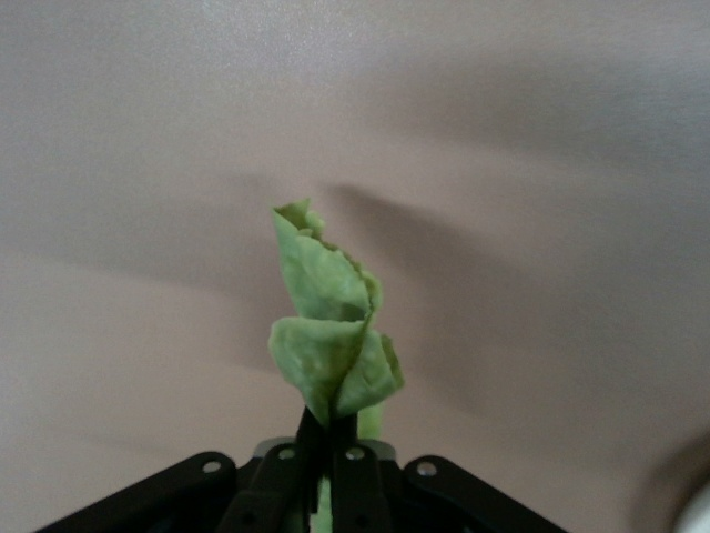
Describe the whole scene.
A black gripper holds a crinkled, leafy green item between its jaws. Behind it is a plain pale surface with soft shadows across it. Part of a whitish object shows at the lower right edge.

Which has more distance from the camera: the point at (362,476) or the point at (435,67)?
the point at (435,67)

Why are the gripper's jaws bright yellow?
They aren't yellow; they're black.

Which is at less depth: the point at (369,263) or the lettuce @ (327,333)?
the lettuce @ (327,333)

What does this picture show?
It shows a robotic-style gripper pinching a folded green item that looks like a lettuce leaf, in front of a plain pale surface.

